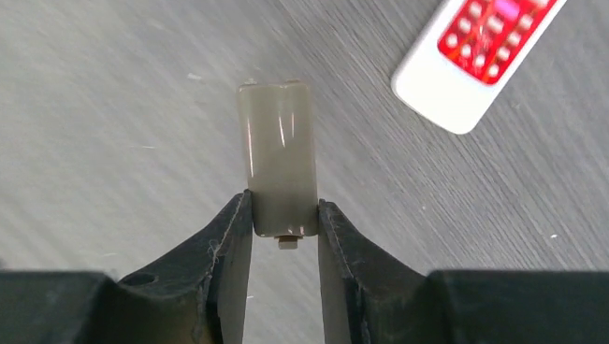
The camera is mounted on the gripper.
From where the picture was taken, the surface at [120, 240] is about 25.2 cm away.
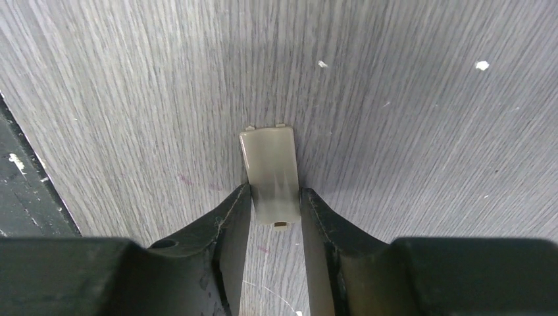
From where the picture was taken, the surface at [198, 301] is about 5.9 cm away.
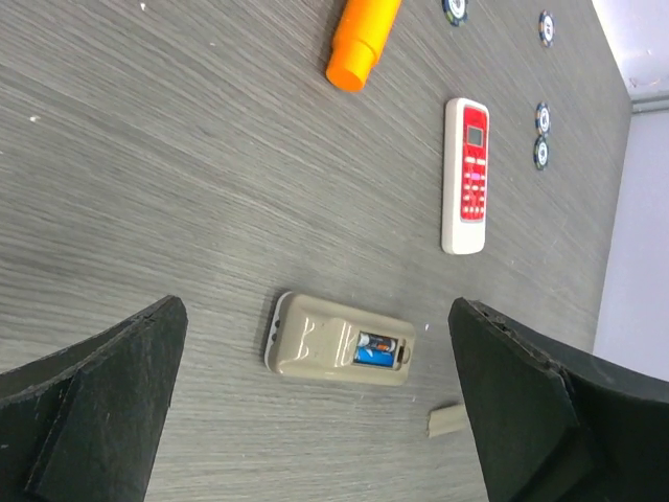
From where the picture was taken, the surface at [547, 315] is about 59.1 cm away.
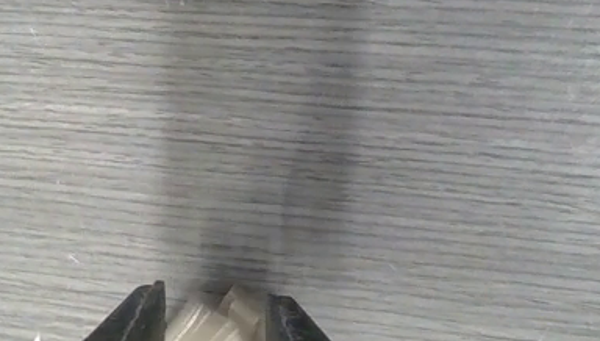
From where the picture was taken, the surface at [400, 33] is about 13.5 cm away.
